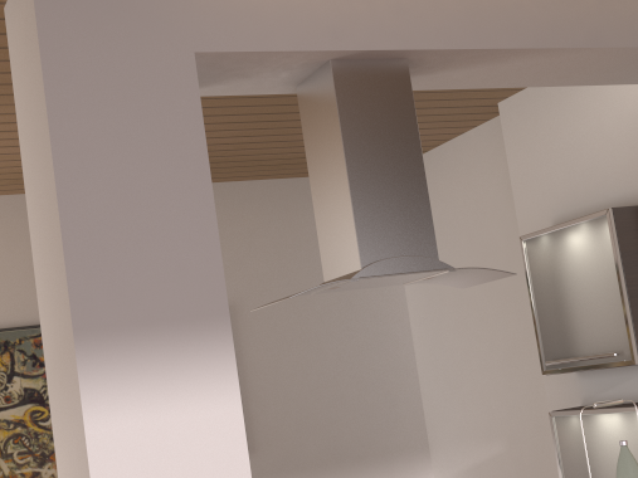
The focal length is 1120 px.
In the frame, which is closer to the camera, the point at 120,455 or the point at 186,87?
the point at 120,455

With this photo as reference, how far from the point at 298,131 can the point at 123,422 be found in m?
2.68

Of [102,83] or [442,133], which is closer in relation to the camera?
[102,83]

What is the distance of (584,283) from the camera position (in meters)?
4.44

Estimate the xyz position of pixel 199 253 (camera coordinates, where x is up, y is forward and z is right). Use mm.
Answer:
(-37, 2802, -302)

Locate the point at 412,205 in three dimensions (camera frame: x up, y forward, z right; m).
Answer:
(0.09, 3.17, 0.26)

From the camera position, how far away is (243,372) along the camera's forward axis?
5.90m

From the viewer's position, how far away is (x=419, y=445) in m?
6.24

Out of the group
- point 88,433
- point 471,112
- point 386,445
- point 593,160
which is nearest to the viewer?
point 88,433

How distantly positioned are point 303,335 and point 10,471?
5.60 feet

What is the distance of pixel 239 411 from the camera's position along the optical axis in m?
2.77

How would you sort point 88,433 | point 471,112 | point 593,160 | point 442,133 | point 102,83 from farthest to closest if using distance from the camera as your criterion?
1. point 442,133
2. point 471,112
3. point 593,160
4. point 102,83
5. point 88,433

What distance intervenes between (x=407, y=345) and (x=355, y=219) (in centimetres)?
333

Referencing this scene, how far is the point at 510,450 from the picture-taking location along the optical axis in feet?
18.2

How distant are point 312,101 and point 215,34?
0.44 meters

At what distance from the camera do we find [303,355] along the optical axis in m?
6.06

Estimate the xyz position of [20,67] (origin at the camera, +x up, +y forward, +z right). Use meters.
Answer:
(0.46, 2.96, -0.80)

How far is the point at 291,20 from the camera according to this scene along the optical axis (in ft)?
9.94

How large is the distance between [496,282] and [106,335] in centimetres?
319

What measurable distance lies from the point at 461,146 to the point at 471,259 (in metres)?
0.58

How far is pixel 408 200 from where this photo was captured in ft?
10.4

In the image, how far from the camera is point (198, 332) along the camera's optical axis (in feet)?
9.06

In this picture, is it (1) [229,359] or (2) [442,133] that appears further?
(2) [442,133]
